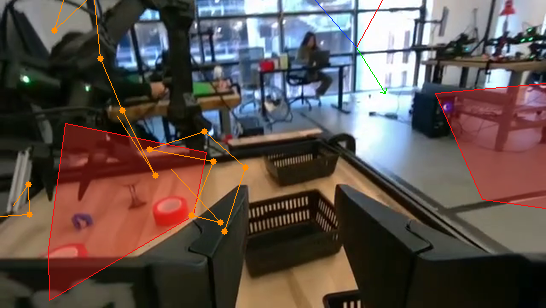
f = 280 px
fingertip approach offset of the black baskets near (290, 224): 11.3 inches
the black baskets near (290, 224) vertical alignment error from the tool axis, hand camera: down by 8.4 inches
